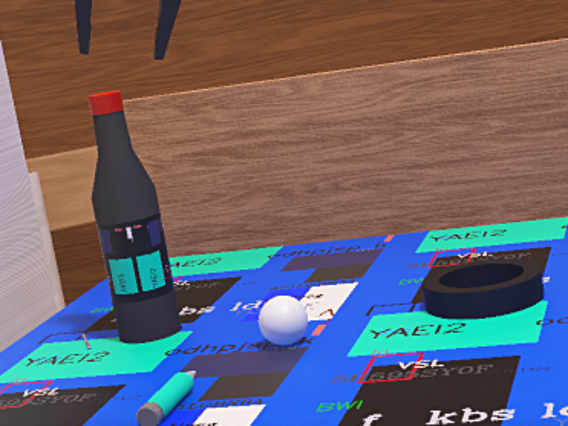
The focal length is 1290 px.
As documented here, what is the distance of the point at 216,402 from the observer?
3.288ft

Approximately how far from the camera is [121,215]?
117.9cm

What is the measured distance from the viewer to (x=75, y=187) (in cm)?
287.3

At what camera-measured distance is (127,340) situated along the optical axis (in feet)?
3.965

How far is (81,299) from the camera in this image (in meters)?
1.416

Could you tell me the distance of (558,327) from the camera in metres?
1.041

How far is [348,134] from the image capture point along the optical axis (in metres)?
1.458

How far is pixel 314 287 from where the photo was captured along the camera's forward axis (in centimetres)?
129.8

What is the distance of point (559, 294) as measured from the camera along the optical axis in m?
1.128
